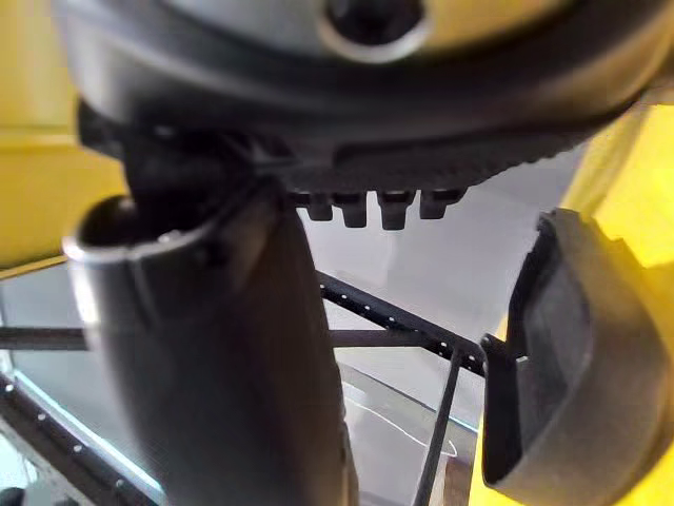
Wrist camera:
the spot at x=647, y=423 depth from viewpoint: 10.7 cm
closer one (the spot at x=630, y=376, the spot at x=507, y=64): the spot at x=507, y=64
measured depth of the spot at x=283, y=316: 6.2 cm
the spot at x=378, y=138 distance to camera: 6.1 cm
the spot at x=518, y=403 camera distance: 25.3 cm
the spot at x=302, y=432 distance from viewpoint: 6.4 cm
Euclidean the spot at x=378, y=138–the spot at x=302, y=432: 6.0 cm
